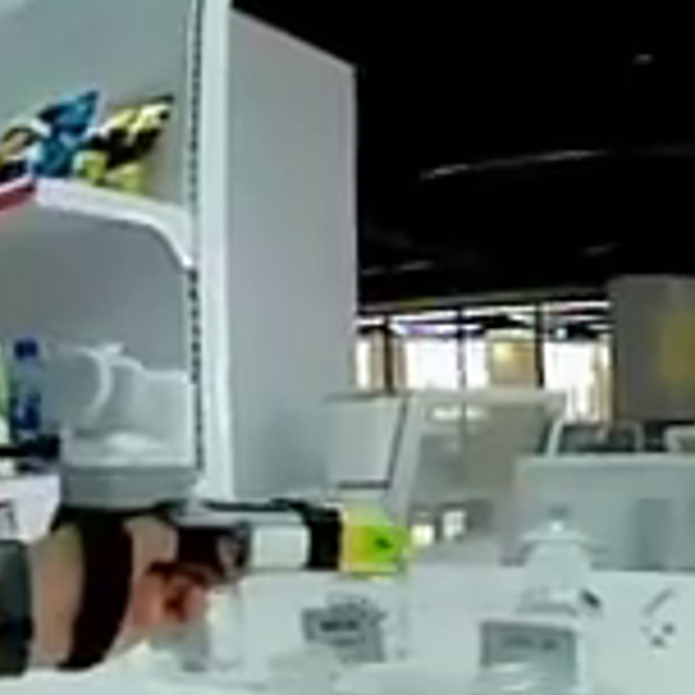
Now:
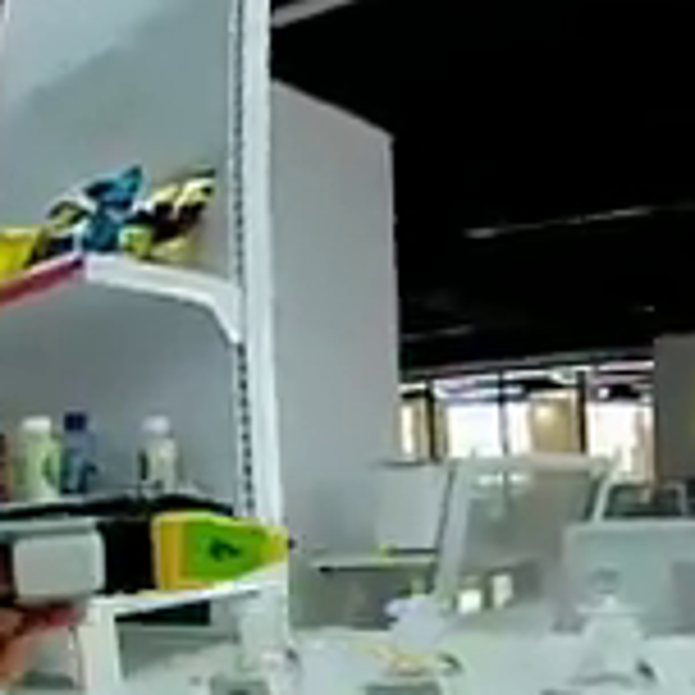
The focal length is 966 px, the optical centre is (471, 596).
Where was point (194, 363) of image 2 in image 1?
[145, 288]
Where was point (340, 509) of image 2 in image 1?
[293, 442]
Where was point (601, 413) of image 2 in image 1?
[558, 352]
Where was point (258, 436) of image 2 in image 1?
[208, 363]
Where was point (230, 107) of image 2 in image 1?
[190, 34]
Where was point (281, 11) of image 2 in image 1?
out of view
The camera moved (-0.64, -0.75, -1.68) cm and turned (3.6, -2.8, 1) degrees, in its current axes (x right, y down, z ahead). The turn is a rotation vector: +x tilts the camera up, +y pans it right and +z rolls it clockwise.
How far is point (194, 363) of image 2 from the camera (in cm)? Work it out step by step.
In image 1: (145, 288)
Lens distortion: too large to triangulate
Depth: about 136.6 cm
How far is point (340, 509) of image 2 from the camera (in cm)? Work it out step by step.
In image 1: (293, 442)
Lens distortion: small
Without the rotation = (293, 442) rotated by (-3.6, 2.8, -1) degrees = (341, 507)
Parallax in y = 507 - 509 = -2 px, too small to triangulate
Depth: about 352.0 cm
